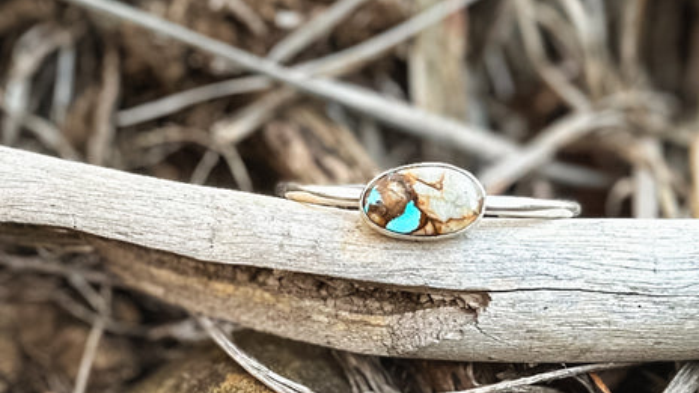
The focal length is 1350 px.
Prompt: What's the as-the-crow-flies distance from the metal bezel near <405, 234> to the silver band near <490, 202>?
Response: ~20mm

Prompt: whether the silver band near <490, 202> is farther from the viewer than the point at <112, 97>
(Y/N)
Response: N

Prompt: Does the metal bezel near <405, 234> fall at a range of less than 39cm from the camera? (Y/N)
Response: Y

